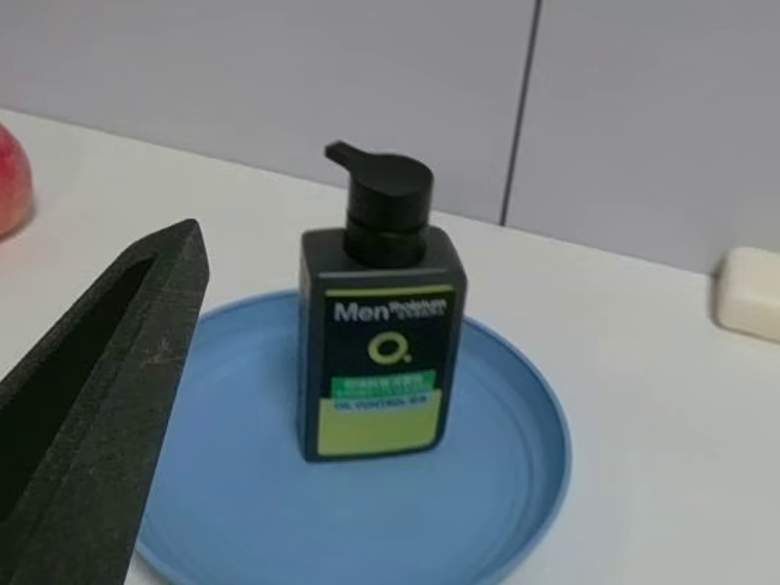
(1) How far is the plate at pixel (334, 546) located from the bottle at pixel (385, 284)?
Solution: approx 11.1 centimetres
(2) Depth of the plate from the viewer?
Solution: The plate sits about 37.0 centimetres away.
(3) Any idea how wide the bottle is?
Solution: About 6.4 centimetres across.
(4) Can you tell how far the bottle is from the camera?
Solution: The camera is 35.1 centimetres from the bottle.
